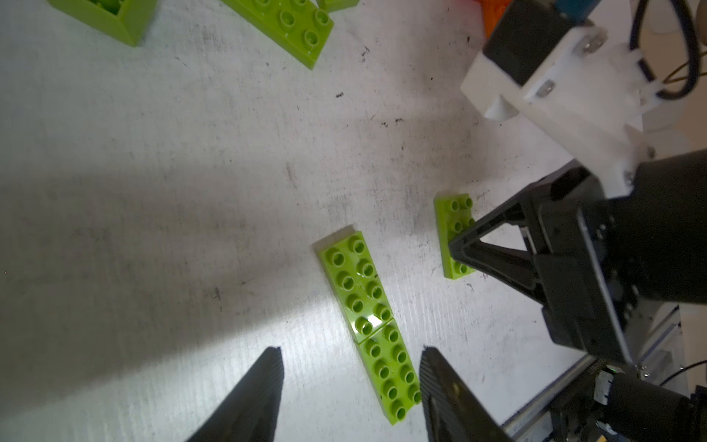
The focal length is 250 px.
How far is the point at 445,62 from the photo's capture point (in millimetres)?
214

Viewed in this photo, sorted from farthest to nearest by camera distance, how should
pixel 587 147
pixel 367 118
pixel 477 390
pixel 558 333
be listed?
1. pixel 477 390
2. pixel 367 118
3. pixel 558 333
4. pixel 587 147

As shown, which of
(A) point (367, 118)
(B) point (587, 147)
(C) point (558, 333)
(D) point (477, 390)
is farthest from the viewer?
(D) point (477, 390)

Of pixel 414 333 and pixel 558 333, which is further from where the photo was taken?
pixel 414 333

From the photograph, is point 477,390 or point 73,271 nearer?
point 73,271

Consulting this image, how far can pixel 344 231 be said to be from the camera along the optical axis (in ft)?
0.559

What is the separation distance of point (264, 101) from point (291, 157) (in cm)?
3.5

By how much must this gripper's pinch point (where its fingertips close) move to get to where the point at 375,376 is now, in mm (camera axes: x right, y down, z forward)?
(16, 49, 72)

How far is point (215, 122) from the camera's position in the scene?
0.139 m

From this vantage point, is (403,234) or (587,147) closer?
(587,147)

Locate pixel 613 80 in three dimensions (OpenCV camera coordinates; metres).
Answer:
(0.112, -0.056, 0.105)

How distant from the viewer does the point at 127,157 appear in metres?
0.122

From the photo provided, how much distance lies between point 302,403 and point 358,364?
42mm

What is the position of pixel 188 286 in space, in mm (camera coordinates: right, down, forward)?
(-87, 33, 131)

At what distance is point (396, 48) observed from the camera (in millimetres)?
192

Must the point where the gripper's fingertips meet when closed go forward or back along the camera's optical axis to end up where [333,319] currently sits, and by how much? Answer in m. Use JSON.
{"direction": "forward", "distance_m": 0.070}

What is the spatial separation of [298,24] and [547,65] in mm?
135

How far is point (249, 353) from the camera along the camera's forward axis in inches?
5.63

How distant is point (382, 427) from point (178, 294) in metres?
0.162

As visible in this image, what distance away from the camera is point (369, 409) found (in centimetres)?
17.5

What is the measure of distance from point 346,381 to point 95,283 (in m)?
0.148

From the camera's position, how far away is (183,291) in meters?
0.130

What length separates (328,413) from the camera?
16.2 cm

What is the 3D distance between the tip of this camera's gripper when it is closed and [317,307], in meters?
0.070

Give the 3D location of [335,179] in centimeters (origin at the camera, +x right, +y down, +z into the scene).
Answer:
(-1.1, -2.6, 16.8)

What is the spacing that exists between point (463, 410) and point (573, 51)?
0.463 ft

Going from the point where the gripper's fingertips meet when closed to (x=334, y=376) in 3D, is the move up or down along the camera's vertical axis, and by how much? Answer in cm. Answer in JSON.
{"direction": "down", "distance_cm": 4.7}
